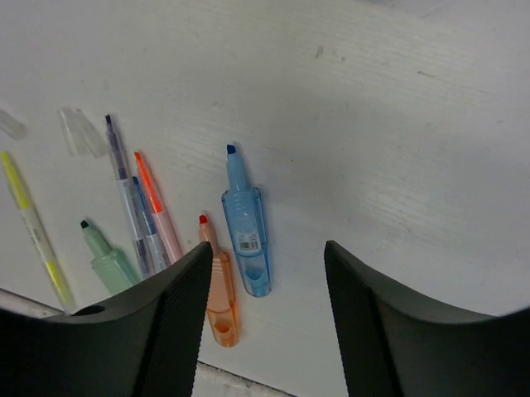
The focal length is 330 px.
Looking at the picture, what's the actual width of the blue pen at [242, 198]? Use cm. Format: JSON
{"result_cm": 2.6}
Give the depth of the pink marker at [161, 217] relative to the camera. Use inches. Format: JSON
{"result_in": 9.5}
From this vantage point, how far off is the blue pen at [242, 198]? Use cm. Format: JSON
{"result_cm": 21.9}
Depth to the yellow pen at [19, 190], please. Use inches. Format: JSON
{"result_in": 10.0}
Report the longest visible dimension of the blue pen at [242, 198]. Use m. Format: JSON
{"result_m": 0.112}
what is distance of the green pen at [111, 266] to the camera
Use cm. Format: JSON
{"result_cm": 25.7}
